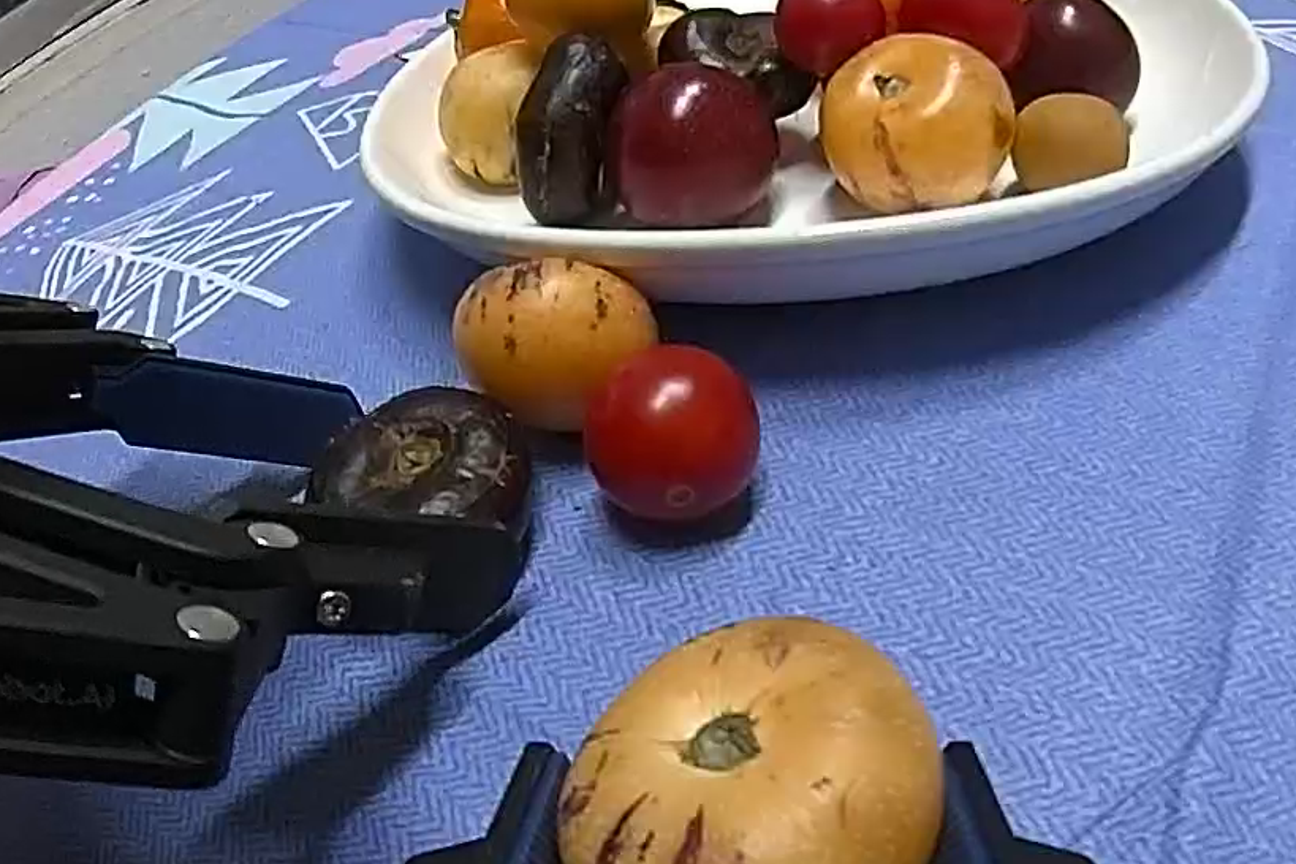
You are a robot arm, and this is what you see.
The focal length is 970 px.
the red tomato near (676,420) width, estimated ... 0.029 meters
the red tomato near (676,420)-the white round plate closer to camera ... The red tomato
